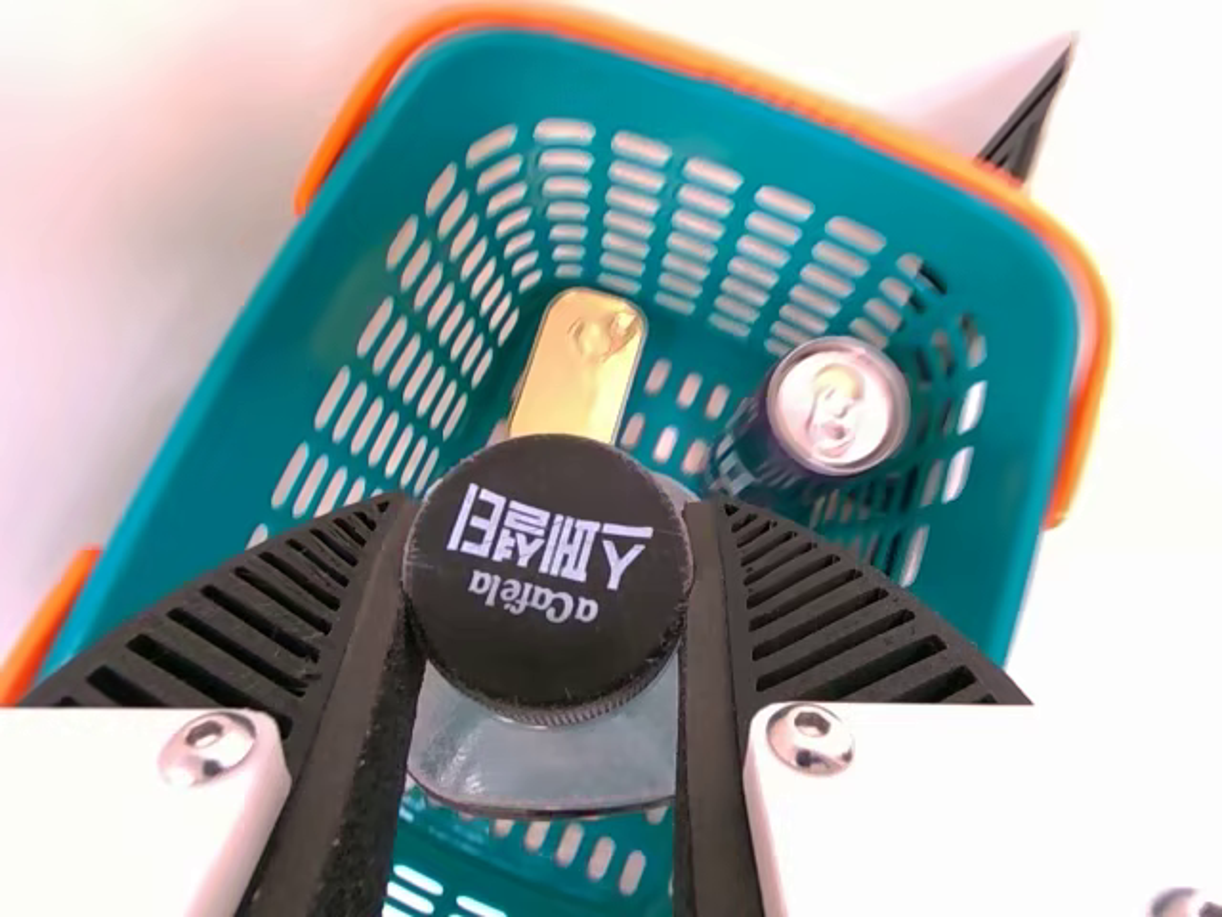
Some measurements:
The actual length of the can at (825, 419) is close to 8.1 centimeters.
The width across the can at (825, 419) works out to 5.1 centimeters.
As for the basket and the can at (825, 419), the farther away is the basket.
